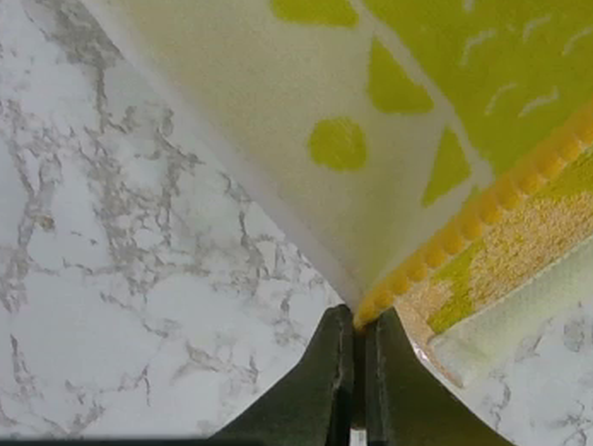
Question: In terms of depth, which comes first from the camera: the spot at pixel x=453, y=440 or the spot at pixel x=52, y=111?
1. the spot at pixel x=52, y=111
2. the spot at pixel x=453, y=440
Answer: 2. the spot at pixel x=453, y=440

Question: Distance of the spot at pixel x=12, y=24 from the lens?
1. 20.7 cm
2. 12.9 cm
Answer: 1. 20.7 cm

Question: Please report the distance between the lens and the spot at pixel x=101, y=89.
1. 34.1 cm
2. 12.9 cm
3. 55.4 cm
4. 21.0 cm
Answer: 4. 21.0 cm

